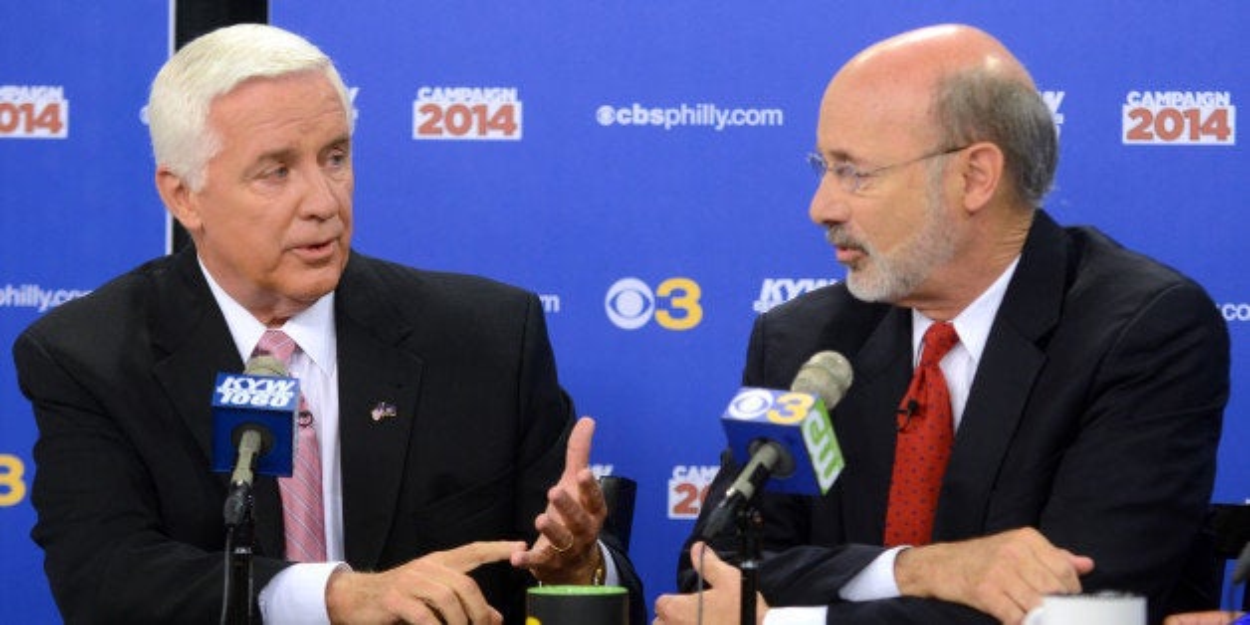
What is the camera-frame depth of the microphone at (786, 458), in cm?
528.5
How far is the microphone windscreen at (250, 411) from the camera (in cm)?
563.3
